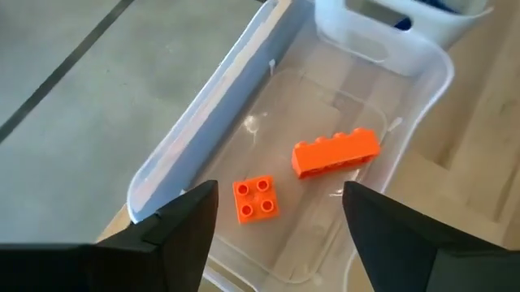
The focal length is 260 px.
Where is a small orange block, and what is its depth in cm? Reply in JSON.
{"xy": [255, 199], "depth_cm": 20.4}
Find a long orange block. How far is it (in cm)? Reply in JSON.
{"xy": [336, 152], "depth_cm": 20.0}
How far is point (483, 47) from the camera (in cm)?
25.6
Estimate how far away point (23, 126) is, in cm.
130.8
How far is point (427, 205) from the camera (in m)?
0.213
